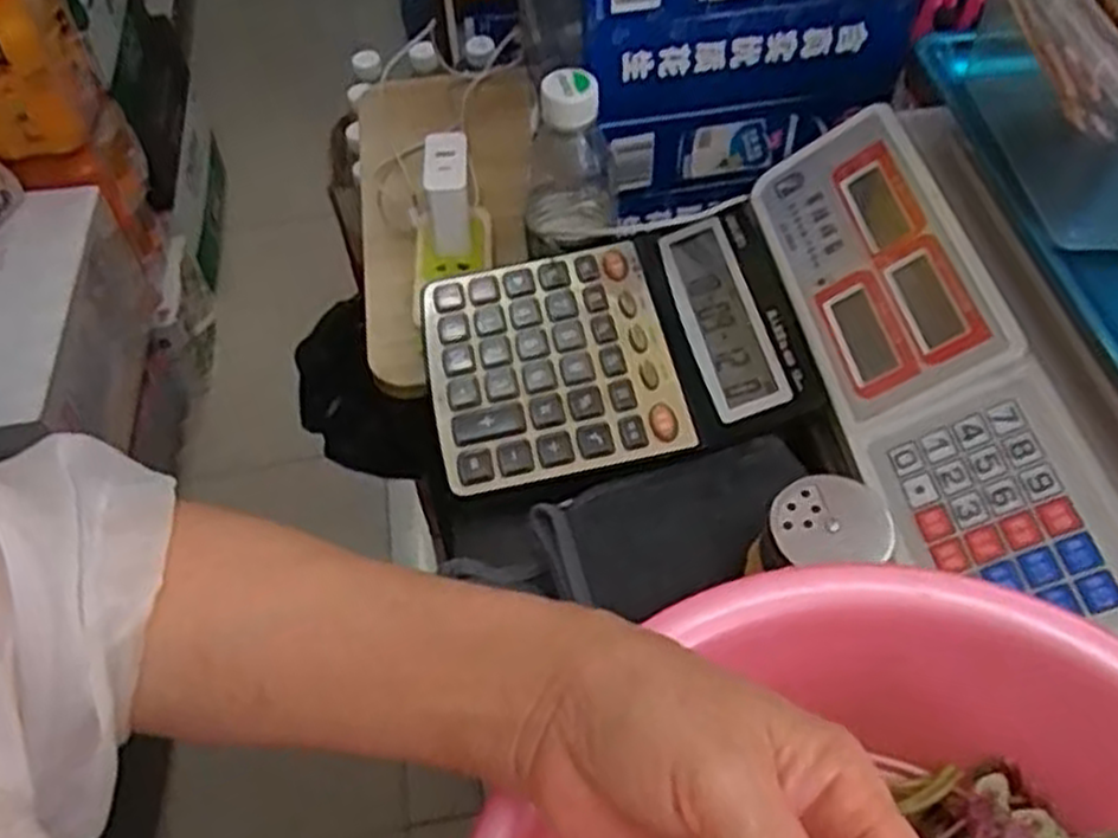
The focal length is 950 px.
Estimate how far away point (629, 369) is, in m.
0.508
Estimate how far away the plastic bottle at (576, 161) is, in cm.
57.4
